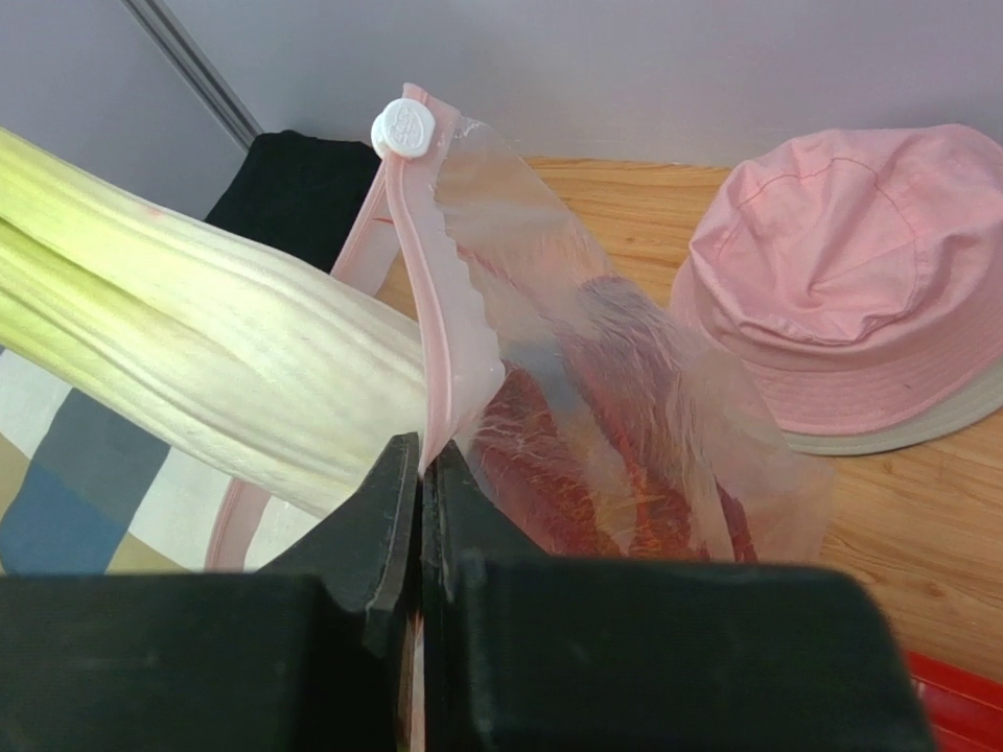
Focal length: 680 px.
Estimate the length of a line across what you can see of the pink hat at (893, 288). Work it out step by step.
Real size ~ 23.1 cm
Edges: (770, 154), (1000, 406)
Size in the image = sqrt((1000 - 770)**2 + (406 - 154)**2) = 341 px
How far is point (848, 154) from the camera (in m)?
0.427
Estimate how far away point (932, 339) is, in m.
0.423
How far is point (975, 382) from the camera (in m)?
0.451
